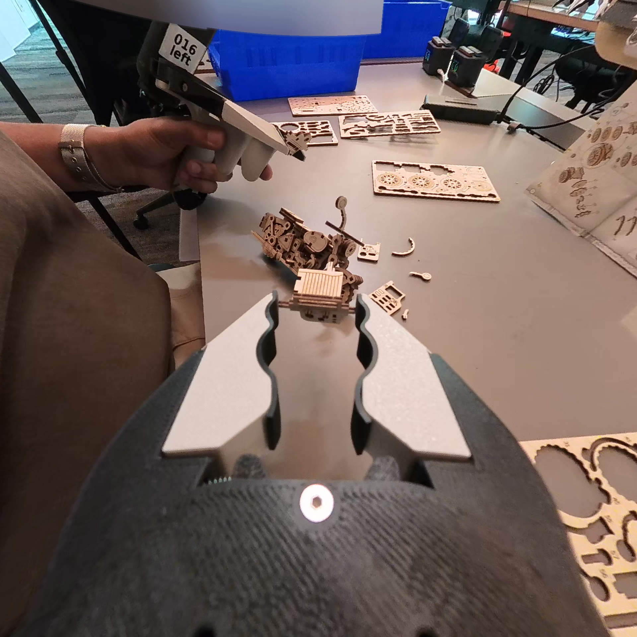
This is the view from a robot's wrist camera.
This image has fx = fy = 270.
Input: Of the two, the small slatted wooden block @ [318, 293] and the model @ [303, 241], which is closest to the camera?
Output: small slatted wooden block
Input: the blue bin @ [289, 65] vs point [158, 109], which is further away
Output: blue bin @ [289, 65]
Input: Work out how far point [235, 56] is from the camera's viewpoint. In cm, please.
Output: 47.6
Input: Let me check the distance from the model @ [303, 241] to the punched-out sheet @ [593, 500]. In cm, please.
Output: 27.1
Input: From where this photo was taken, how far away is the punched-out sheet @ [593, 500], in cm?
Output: 16.4
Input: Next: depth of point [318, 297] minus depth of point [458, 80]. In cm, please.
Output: -47.4
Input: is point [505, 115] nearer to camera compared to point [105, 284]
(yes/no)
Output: No
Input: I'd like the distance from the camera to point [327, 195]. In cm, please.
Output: 35.2
